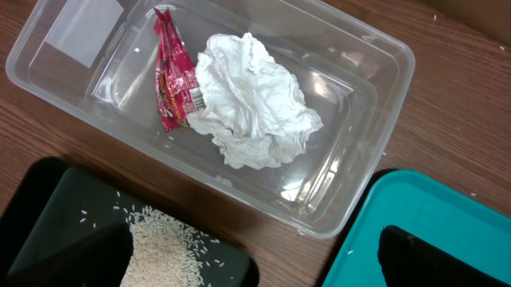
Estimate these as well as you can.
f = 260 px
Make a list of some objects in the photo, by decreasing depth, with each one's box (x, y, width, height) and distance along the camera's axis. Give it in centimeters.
turquoise plastic tray: [323, 171, 188, 116]; 31.3 cm
black tray: [0, 158, 259, 129]; 30.9 cm
clear plastic container: [6, 0, 408, 238]; 30.5 cm
white rice pile: [121, 206, 83, 81]; 30.2 cm
red snack wrapper: [154, 9, 50, 123]; 29.6 cm
crumpled white tissue: [187, 33, 136, 136]; 28.8 cm

